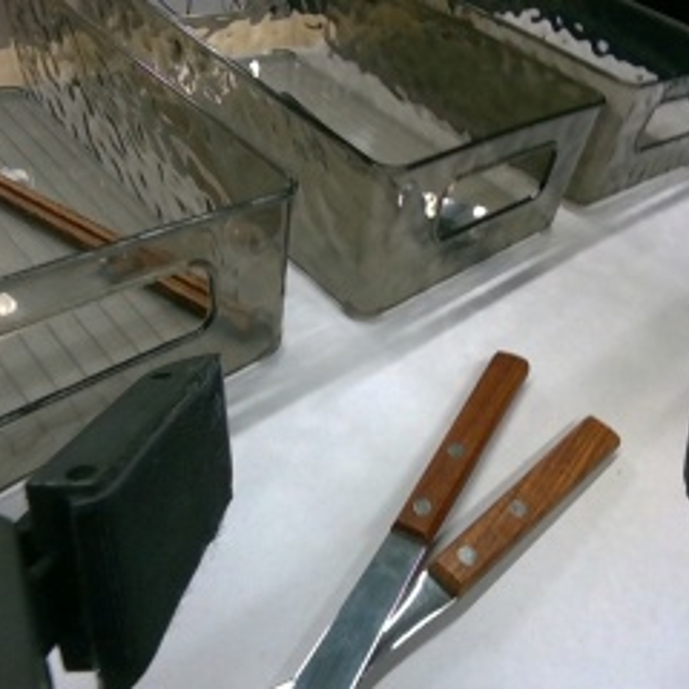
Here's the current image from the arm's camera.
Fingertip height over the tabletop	4.1 in
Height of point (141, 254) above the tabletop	2.8 in
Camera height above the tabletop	7.4 in
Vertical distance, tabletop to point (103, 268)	2.8 in
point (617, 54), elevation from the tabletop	1.7 in
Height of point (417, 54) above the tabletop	1.8 in
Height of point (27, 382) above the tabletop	0.0 in
